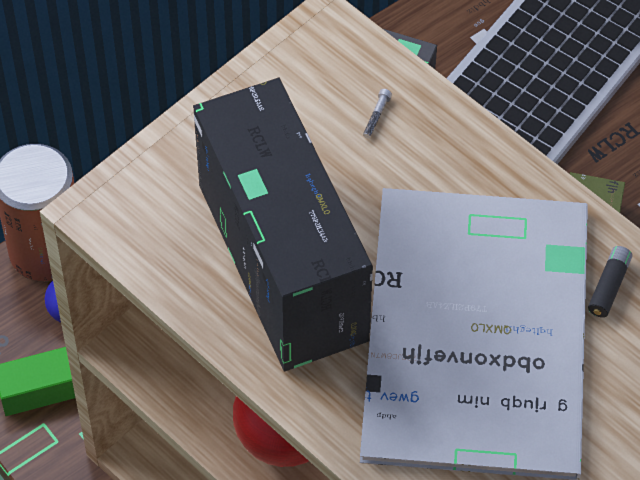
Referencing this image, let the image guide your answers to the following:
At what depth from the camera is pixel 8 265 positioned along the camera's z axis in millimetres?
1893

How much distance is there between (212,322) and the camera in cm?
143.6

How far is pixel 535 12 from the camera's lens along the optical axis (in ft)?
6.633

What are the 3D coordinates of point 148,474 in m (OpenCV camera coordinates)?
(-0.140, 0.191, 1.771)

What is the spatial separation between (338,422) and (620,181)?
0.586 m

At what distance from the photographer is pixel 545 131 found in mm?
1950

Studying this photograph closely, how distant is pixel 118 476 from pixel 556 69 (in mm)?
559

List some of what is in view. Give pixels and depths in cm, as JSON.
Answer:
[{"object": "can", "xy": [24, 200], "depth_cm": 178.3}, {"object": "book", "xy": [477, 335], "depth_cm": 142.0}]

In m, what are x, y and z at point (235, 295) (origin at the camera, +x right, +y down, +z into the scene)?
(-0.056, 0.037, 1.447)

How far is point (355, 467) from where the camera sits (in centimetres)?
138.0

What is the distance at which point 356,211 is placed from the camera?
1.483 metres

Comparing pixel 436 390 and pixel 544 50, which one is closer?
pixel 436 390

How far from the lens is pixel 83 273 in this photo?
1.554 meters

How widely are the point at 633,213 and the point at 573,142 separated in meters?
0.087

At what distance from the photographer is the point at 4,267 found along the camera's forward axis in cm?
189.2

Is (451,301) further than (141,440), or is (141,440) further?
(141,440)

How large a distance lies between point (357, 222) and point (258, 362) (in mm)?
127
